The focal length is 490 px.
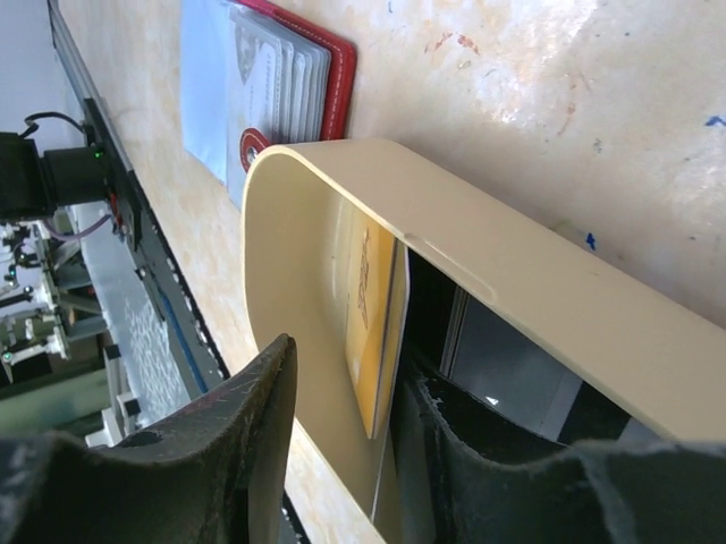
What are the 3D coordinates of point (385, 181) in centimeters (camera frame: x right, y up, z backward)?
(0.6, 2.3, -12.5)

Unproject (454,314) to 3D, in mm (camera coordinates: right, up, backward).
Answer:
(27, -13, -148)

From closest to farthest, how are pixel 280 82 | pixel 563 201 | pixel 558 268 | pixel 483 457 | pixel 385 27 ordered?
pixel 483 457 < pixel 558 268 < pixel 563 201 < pixel 385 27 < pixel 280 82

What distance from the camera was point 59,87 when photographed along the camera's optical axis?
2.496 ft

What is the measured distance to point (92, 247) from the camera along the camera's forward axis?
890mm

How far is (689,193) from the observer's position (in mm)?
99

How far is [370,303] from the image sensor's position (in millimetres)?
148

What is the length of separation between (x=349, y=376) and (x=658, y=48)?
0.141 m

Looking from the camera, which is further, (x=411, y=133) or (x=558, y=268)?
(x=411, y=133)

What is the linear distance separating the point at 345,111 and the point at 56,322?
11.703 ft

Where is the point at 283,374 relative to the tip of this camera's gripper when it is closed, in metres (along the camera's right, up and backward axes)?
(-0.013, -0.003, 0.032)

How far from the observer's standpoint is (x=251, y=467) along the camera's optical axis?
0.083 metres

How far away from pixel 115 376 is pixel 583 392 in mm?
1010

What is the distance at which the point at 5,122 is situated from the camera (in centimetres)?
75.9

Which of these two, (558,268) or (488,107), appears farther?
(488,107)

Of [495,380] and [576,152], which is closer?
[576,152]

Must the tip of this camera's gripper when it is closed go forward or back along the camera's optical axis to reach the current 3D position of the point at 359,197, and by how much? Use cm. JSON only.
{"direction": "back", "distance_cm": 3.4}

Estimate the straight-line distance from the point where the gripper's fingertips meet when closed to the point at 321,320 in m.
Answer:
0.054

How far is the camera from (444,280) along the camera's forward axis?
0.148m

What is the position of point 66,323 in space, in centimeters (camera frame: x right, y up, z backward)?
(-198.9, -34.6, -322.6)

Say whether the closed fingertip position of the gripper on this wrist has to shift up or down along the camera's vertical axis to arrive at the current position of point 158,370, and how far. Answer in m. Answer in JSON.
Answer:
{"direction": "down", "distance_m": 0.105}

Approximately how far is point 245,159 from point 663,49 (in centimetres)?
15.5

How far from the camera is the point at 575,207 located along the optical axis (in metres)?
0.119

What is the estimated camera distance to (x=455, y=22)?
135mm

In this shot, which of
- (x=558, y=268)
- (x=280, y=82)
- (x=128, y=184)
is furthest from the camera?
(x=128, y=184)

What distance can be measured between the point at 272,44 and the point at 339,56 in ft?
0.095

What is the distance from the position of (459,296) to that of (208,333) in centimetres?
32.1
